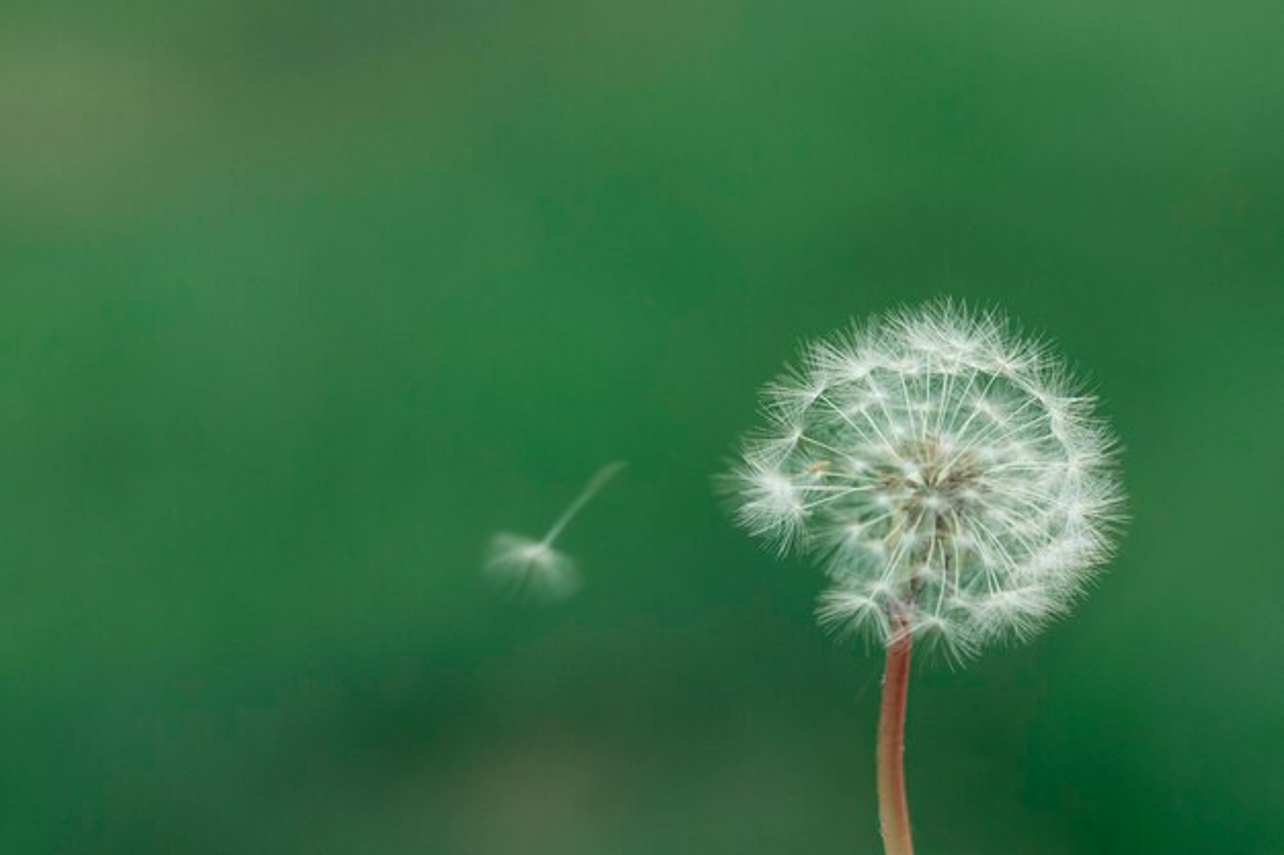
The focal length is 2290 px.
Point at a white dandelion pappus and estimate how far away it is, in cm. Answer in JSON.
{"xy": [934, 478], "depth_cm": 22.2}
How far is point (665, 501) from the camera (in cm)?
33.2
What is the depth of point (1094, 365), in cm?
33.1
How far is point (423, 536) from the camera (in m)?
0.332
